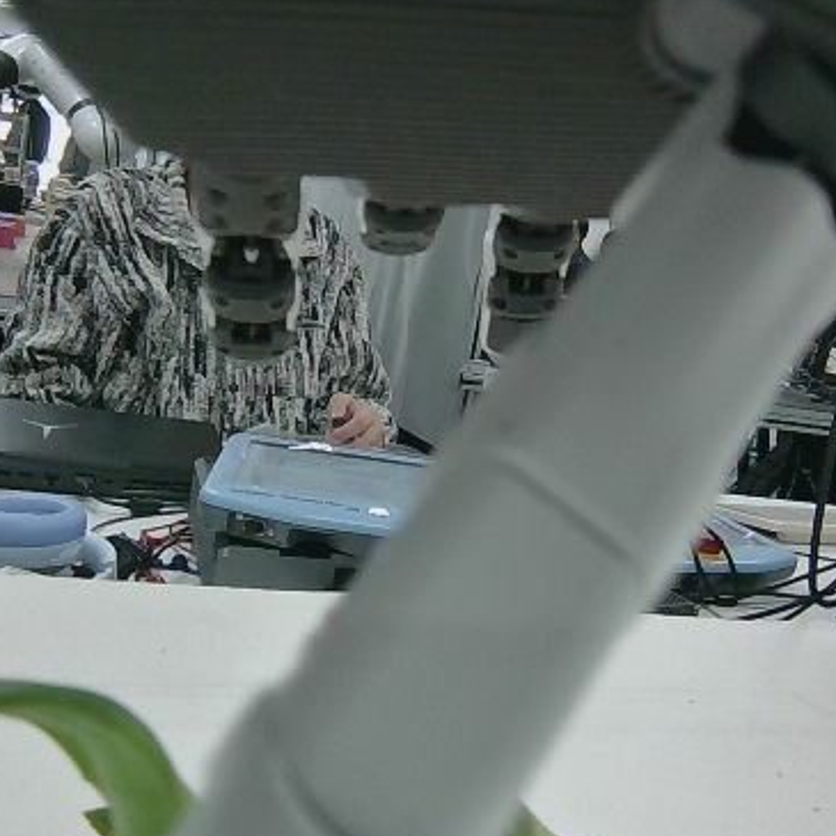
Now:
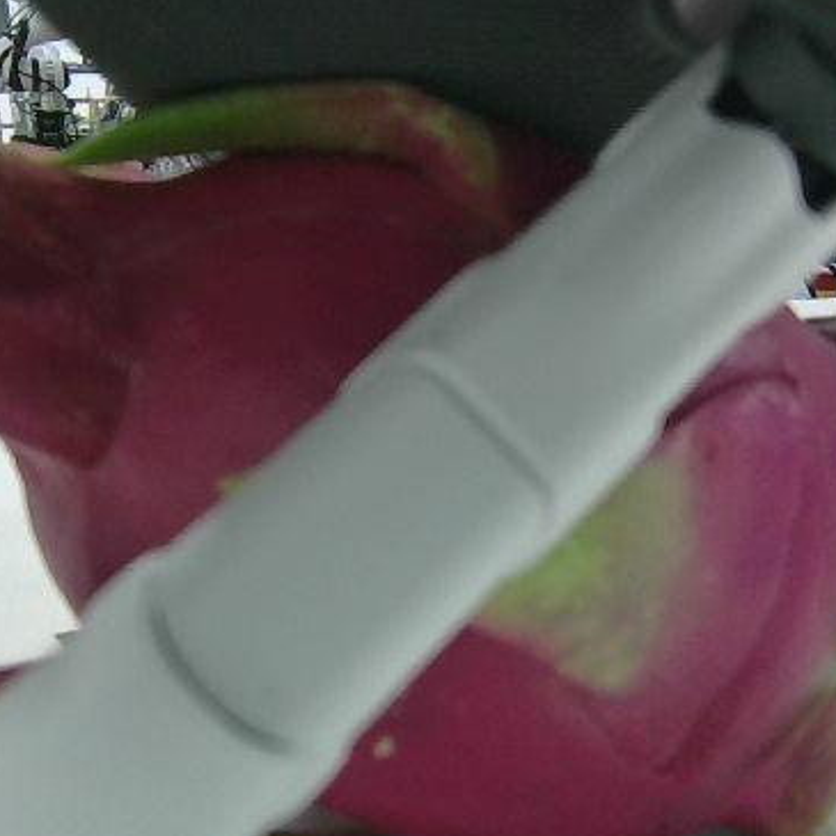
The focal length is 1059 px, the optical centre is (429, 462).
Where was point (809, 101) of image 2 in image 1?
on the gripper
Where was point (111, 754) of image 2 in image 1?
out of view
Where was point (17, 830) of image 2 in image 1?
out of view
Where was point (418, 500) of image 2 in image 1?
out of view
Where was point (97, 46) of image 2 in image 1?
on the gripper
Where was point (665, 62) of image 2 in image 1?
on the gripper
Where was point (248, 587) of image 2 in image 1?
out of view
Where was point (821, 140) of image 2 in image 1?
on the gripper
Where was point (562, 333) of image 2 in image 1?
out of view
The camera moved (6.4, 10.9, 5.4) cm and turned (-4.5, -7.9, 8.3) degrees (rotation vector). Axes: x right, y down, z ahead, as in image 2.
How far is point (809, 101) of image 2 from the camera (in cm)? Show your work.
In image 1: it moves with the camera, so can't triangulate
Estimated depth ≈ 7.2 cm
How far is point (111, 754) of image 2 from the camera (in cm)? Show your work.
In image 1: out of view, so can't triangulate
Estimated depth ≈ 6.6 cm
